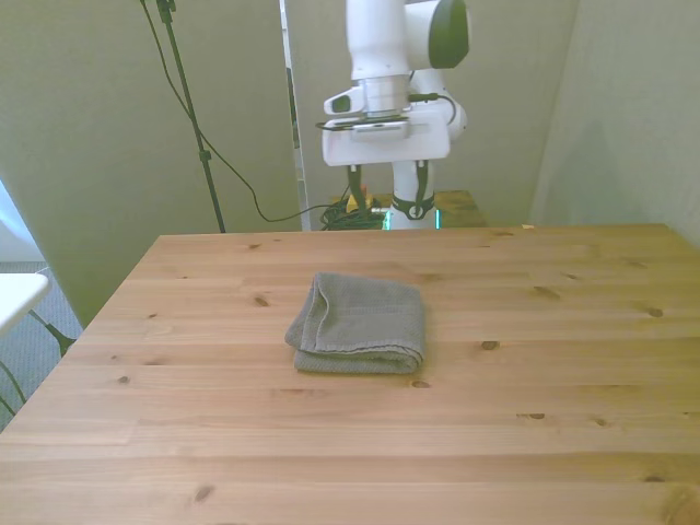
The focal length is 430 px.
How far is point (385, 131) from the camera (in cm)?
67.0
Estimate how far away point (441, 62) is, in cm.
67.3
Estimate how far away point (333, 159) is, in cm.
69.7
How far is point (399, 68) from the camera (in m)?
0.620
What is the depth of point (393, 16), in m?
0.590
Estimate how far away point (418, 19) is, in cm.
65.0
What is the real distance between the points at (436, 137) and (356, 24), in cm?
19.6
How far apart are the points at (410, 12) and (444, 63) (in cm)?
9.1
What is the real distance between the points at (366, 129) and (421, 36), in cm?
15.8
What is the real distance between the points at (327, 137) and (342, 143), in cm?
2.6
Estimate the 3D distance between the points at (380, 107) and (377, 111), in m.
0.006
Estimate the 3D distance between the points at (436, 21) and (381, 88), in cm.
13.9
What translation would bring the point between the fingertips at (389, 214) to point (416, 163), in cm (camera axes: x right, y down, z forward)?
3.7, -7.6, -5.3
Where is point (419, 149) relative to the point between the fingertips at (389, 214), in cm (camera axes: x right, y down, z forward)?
3.9, -9.4, -6.9
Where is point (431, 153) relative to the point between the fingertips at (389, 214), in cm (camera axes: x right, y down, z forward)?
5.8, -8.7, -6.9
